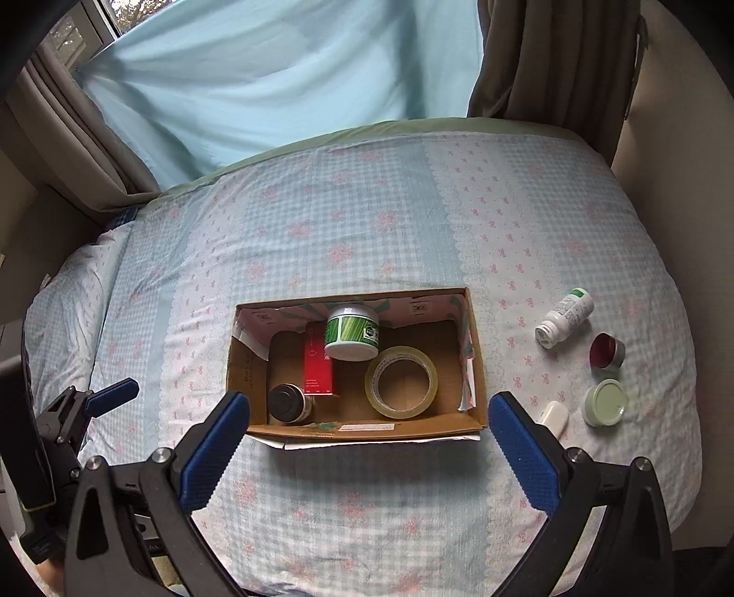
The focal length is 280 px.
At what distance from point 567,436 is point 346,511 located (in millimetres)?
338

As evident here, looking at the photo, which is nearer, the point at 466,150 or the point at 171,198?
the point at 466,150

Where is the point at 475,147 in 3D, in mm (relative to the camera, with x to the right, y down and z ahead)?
(244, -379, 525)

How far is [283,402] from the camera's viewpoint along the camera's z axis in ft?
1.169

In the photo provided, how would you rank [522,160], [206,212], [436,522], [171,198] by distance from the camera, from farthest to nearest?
[171,198]
[206,212]
[522,160]
[436,522]

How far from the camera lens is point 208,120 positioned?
689mm

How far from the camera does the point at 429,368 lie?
34.9 centimetres

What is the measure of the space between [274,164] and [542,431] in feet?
2.470

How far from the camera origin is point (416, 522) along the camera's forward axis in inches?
12.02

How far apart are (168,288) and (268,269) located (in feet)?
0.964

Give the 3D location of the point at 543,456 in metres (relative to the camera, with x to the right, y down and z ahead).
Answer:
(0.055, 0.044, 0.067)

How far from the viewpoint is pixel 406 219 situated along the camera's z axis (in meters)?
0.485

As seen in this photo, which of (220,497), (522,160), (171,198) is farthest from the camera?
(171,198)

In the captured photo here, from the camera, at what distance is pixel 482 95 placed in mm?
555

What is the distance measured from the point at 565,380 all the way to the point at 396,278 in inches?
12.42

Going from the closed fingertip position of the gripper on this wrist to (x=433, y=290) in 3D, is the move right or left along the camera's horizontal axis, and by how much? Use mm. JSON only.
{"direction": "right", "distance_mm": 77}

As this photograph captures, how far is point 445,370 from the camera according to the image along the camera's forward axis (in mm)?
378

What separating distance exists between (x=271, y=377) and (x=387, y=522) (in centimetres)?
28.2

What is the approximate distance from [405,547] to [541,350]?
350 mm

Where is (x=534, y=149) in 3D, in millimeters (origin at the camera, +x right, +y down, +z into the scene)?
(395, -392, 495)

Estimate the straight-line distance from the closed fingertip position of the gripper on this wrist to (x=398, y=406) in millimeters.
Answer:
269

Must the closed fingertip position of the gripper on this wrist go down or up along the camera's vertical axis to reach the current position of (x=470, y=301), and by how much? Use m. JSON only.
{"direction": "up", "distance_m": 0.051}

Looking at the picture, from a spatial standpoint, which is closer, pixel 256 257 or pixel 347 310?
pixel 347 310

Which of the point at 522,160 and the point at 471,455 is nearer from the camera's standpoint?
the point at 471,455

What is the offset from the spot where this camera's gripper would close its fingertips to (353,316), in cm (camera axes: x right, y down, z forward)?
(-2.0, -3.4, 21.8)

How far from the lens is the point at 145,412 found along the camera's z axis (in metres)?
0.440

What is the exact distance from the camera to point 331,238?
0.499 metres
